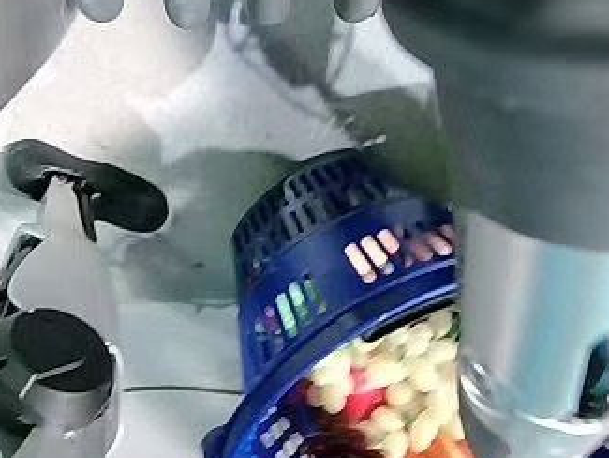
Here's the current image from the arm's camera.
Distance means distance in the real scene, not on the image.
Work out how far the point at (467, 203) is from the point at (197, 85). No need to be exact. -> About 27 inches, straight-line.
the point at (145, 89) further from lens than the point at (542, 357)
Yes or no? -> yes
Give the 3D distance separating the point at (542, 357) and the point at (338, 36). No need to be exact. -> Around 28 inches.
Given the point at (338, 36) and the point at (495, 271), return the one closer to the camera. -> The point at (495, 271), I think.
What is the distance between the point at (177, 177) and the point at (145, 89), measured point to point? No need to be exact. -> Estimated: 5 inches.
Order the point at (197, 85) and the point at (467, 203) by distance to the camera: which is closest? -> That would be the point at (467, 203).
Find the distance between the point at (177, 177) and the camera. No need to be exact. -> 30 inches or so.
